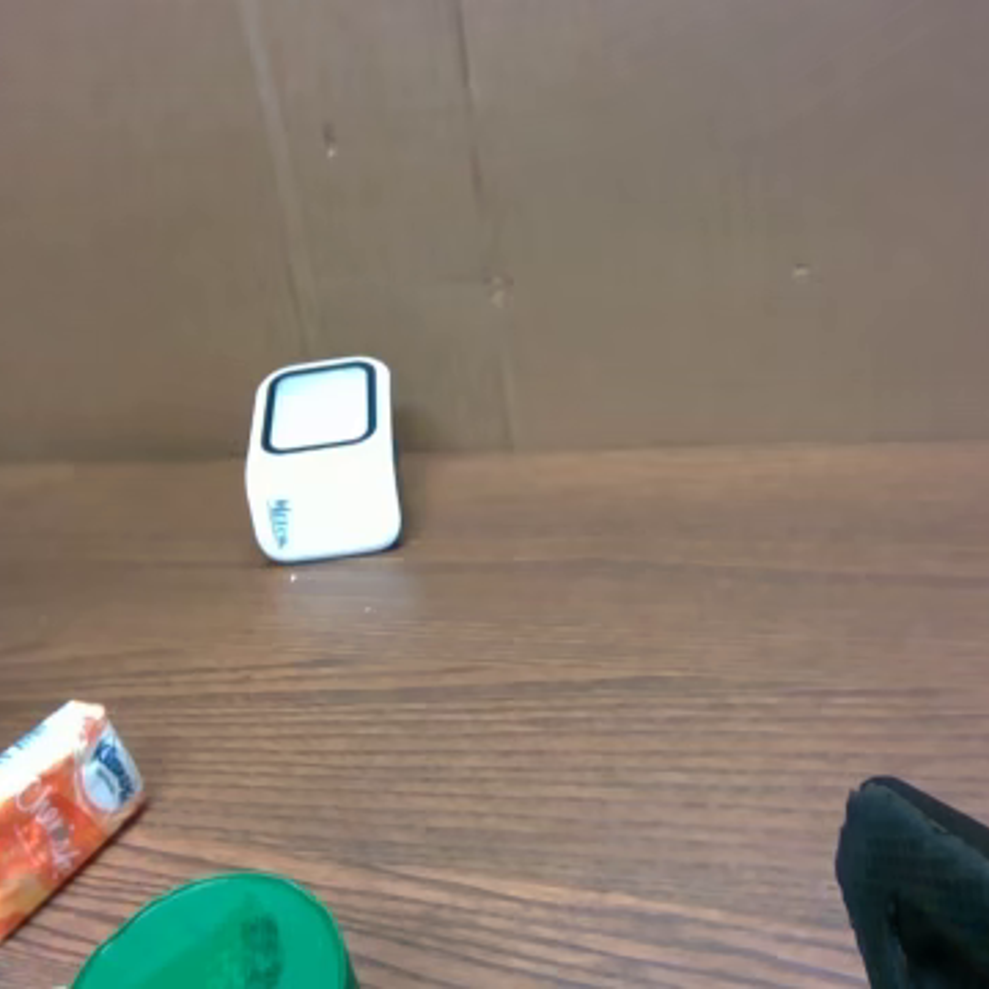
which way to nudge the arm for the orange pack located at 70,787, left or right Left.
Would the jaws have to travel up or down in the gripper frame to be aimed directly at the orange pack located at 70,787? Down.
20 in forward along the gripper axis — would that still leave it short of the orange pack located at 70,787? No.
